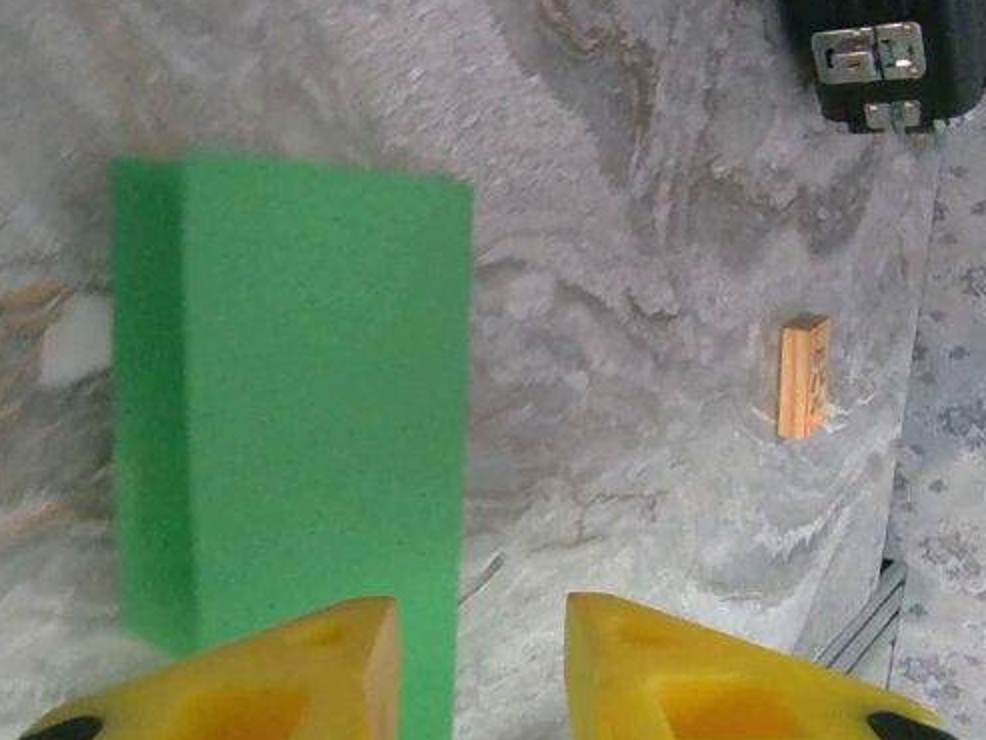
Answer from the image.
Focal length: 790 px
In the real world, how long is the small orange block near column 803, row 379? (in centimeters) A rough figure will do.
approximately 6 centimeters
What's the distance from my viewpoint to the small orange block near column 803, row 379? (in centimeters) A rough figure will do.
approximately 40 centimeters
